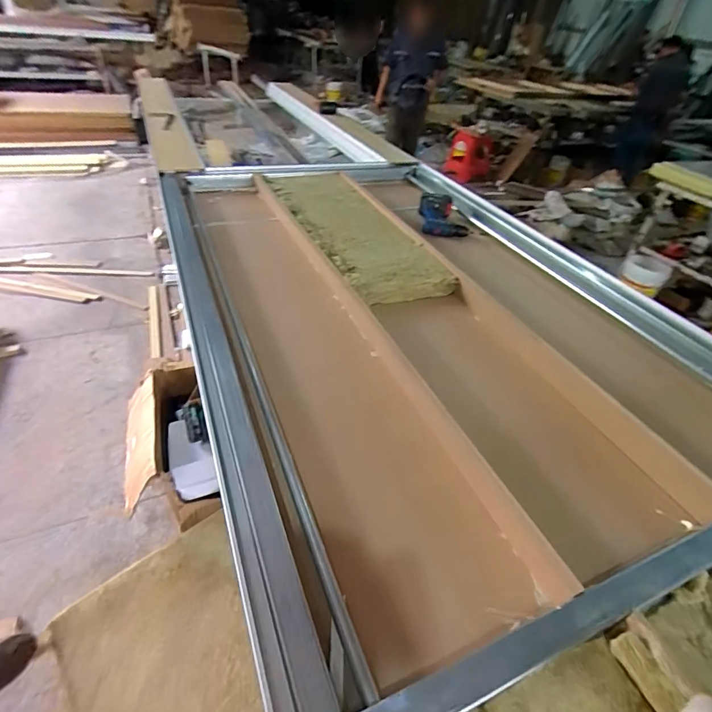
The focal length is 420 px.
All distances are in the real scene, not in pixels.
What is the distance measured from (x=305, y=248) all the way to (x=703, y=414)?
1.061m

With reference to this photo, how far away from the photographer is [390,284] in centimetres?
109.6

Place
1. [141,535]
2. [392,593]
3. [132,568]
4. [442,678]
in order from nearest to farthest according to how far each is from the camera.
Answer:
[442,678], [392,593], [132,568], [141,535]

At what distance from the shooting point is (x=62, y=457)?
69.69 inches

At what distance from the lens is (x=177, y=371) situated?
5.080 feet

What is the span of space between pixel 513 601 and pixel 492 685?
0.460 feet

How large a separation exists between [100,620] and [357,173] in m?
1.824

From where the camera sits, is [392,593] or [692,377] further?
[692,377]

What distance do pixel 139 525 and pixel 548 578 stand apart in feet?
4.828

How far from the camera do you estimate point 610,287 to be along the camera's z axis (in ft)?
3.849

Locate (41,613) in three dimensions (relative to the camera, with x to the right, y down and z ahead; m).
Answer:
(-0.973, 0.797, 1.302)

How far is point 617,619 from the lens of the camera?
491 millimetres

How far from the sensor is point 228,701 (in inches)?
42.94

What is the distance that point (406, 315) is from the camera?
1.101 m

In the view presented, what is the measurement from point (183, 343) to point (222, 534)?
1382 millimetres

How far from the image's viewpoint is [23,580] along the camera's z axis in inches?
54.36

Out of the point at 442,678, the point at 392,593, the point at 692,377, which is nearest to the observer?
the point at 442,678

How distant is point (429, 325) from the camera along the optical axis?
1095 mm

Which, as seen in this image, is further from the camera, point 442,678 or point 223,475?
point 223,475

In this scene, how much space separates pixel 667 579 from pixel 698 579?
0.053 m

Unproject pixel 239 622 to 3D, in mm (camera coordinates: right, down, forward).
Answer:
(-323, 737, 1165)

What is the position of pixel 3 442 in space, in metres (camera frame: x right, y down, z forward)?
(-1.503, 0.367, 1.792)
